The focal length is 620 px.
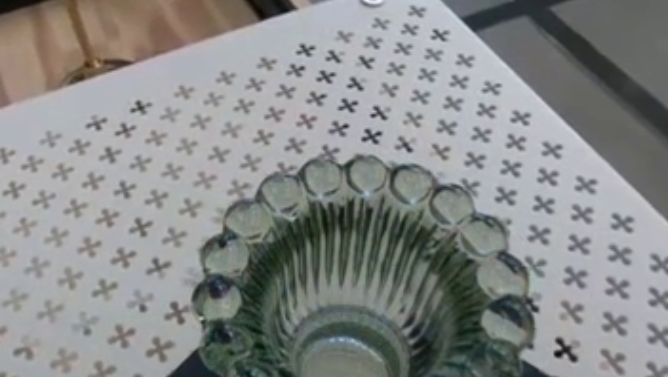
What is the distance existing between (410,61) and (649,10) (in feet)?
6.215

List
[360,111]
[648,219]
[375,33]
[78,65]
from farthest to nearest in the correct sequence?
[78,65] → [375,33] → [360,111] → [648,219]

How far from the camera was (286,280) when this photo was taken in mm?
84

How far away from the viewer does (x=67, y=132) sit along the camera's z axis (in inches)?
8.06

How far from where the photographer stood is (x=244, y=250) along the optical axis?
0.244 feet

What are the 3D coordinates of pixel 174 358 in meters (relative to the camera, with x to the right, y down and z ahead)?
(-0.042, 0.044, 0.156)

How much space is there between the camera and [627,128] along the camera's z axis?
5.119 feet

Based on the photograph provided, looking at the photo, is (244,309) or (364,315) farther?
(364,315)

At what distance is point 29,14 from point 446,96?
1.258 ft

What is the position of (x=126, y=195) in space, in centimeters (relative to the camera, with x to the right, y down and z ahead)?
(-6.5, 0.2, 18.9)

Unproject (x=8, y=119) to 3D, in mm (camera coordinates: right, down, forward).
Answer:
(-112, -24, 208)

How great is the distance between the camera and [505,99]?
21.8cm

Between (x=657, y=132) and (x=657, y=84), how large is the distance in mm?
174

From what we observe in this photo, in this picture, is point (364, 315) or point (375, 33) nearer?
point (364, 315)

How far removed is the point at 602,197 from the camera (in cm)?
19.3

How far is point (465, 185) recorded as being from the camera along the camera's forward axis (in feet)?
0.637

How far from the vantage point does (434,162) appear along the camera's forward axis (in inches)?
7.86

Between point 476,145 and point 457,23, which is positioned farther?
point 457,23

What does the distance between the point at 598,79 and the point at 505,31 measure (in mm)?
285

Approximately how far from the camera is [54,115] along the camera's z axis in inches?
8.25

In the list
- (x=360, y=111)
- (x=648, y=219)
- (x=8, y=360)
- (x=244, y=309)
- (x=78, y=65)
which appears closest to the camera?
(x=244, y=309)

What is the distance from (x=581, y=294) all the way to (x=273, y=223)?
0.122 meters

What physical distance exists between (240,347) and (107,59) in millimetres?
398
